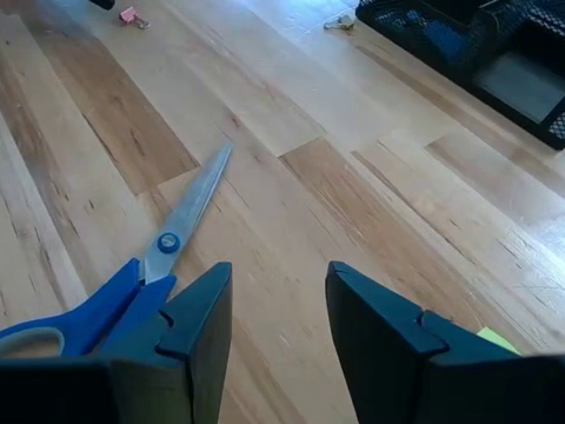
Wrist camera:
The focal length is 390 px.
Input: In the unaltered camera image, is the blue-handled scissors located at <130, 298> to the left or right of the gripper?
Output: Left.
Input: The black organizer located at <525, 51> sits toward which compass direction, east or west, if this photo was taken with the camera level and looking south?
Output: West.
